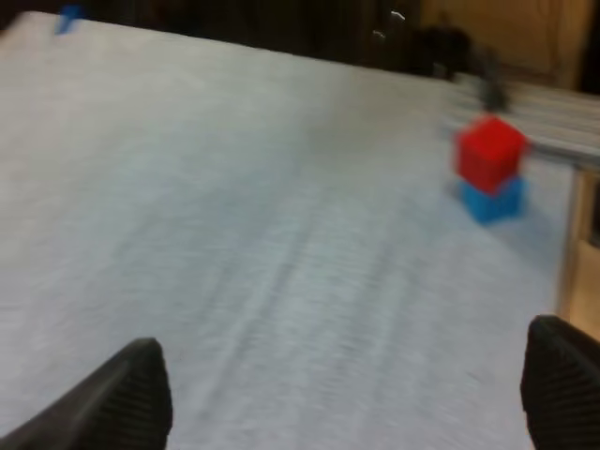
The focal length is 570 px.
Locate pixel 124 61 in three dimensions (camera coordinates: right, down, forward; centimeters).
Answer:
(-20.9, -19.4, 64.1)

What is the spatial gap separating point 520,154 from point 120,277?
1.101 ft

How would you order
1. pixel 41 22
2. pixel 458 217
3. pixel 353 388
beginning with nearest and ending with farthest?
pixel 353 388
pixel 458 217
pixel 41 22

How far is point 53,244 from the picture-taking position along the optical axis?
484 millimetres

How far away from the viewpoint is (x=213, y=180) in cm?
52.8

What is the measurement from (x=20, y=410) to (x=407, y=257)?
0.316m

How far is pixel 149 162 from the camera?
0.544m

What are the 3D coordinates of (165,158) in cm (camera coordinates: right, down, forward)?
(-14.0, -7.3, 54.7)

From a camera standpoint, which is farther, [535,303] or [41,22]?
[41,22]

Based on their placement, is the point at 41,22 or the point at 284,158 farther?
the point at 41,22

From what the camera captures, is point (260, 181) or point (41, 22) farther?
point (41, 22)

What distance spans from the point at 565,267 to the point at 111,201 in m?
0.394

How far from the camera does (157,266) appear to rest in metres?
0.470

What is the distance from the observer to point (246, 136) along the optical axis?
56.3 centimetres

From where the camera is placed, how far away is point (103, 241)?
19.20 inches

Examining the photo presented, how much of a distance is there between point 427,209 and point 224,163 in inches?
7.63

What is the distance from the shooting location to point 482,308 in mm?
454

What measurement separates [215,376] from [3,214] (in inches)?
9.54

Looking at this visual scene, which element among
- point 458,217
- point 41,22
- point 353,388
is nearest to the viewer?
point 353,388

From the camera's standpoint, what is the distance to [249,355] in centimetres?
44.1

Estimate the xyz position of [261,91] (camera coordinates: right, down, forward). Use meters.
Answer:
(-0.054, -0.152, 0.603)

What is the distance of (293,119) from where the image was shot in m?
0.578

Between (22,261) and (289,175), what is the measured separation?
237 millimetres
